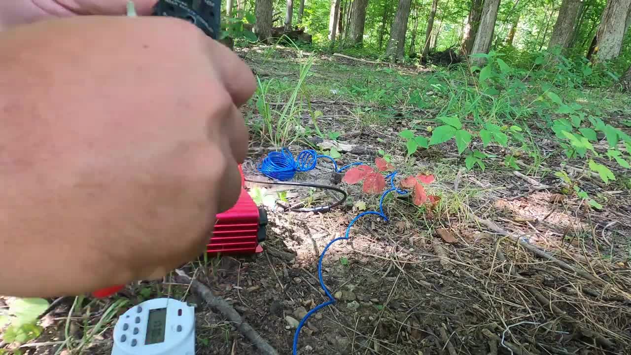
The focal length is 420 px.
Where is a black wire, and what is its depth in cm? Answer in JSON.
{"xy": [310, 185], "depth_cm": 55.7}
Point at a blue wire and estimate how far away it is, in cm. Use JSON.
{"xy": [292, 165], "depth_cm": 60.1}
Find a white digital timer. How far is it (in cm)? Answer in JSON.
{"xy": [156, 329], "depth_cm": 31.7}
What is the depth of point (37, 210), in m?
0.169
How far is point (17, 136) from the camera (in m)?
0.170
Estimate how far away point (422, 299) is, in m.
0.416
